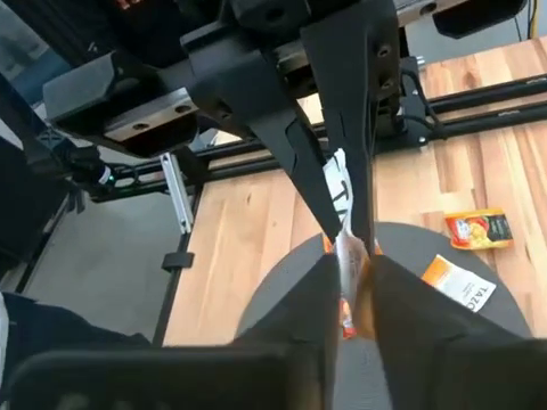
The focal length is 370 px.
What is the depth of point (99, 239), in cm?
201.9
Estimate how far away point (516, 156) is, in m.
0.522
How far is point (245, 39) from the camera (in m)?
0.125
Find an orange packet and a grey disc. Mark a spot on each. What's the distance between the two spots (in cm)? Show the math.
Orange packet: pixel (480, 231), depth ≈ 47.3 cm
Grey disc: pixel (411, 244), depth ≈ 50.2 cm
Gap in the image plane ≈ 8.3 cm
Depth gap = 50.2 - 47.3 = 2.9 cm
Distance = √(gap in the image plane² + depth gap²) = √(8.3² + 2.9²) = 8.8 cm
